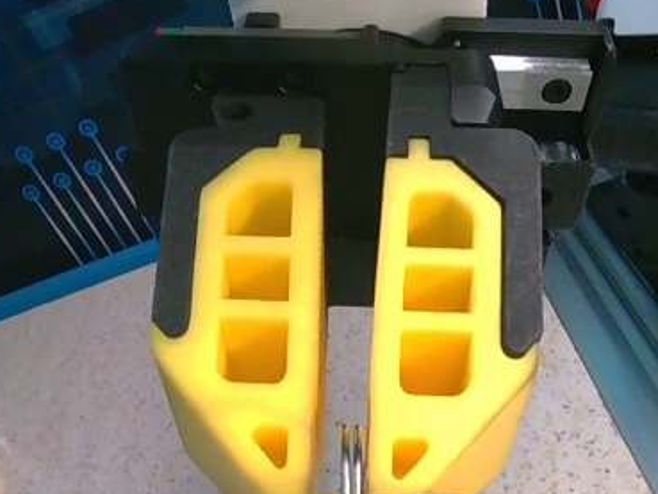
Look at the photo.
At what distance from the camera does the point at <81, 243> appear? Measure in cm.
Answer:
approximately 76 centimeters
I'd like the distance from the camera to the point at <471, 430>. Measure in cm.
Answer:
approximately 10 centimeters
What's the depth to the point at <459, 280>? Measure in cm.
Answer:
approximately 11 centimeters
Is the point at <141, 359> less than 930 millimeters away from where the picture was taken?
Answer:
yes
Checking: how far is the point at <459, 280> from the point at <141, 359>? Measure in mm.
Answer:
approximately 499 millimeters
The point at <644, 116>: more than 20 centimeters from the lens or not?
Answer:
yes
